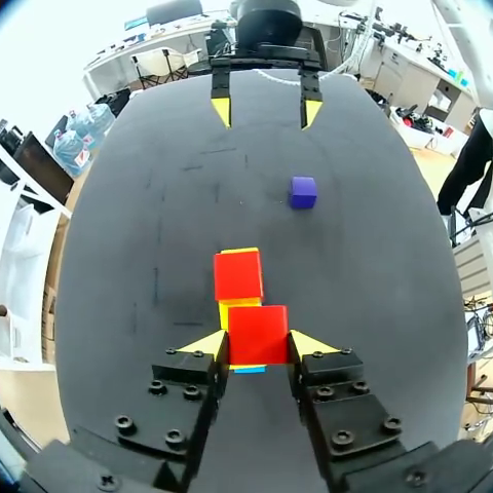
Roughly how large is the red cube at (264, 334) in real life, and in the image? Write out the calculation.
Physical size ~ 2.8 cm
Opposite edges: (229, 334), (287, 334)
Apparent size = 287 - 229 = 58 px
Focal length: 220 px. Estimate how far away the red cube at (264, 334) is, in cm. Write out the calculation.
Distance from the camera = focal length * physical size / apparent size = 220 * 2.8 / 58 = 10.6 cm
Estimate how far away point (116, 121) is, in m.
0.41
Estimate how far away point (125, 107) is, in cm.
43.4
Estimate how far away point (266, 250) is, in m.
0.27
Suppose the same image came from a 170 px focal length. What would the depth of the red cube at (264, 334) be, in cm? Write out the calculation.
Distance from the camera = focal length * physical size / apparent size = 170 * 2.8 / 58 = 8.2 cm
